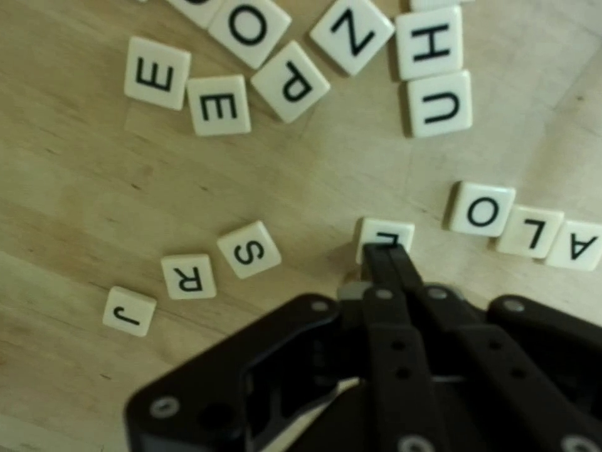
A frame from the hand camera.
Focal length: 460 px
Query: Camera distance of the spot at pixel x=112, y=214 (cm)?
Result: 17.2 centimetres
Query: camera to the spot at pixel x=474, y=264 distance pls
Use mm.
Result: 175 millimetres
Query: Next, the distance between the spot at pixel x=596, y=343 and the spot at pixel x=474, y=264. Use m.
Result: 0.071 metres
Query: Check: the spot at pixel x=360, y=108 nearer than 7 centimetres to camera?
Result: Nope
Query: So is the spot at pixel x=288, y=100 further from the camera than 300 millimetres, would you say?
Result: Nope
